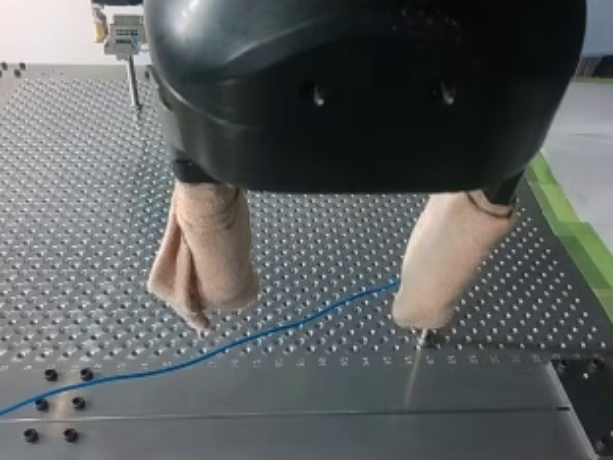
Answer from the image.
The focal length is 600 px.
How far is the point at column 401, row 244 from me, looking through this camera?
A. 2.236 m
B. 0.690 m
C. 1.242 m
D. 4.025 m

B.

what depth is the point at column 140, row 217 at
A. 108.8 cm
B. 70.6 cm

B.

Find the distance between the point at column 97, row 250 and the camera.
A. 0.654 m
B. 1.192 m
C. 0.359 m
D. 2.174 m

A.

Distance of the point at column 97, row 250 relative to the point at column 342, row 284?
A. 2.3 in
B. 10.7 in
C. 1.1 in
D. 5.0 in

B.

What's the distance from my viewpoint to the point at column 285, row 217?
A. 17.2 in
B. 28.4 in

B.

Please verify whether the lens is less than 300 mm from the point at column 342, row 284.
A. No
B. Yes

A.

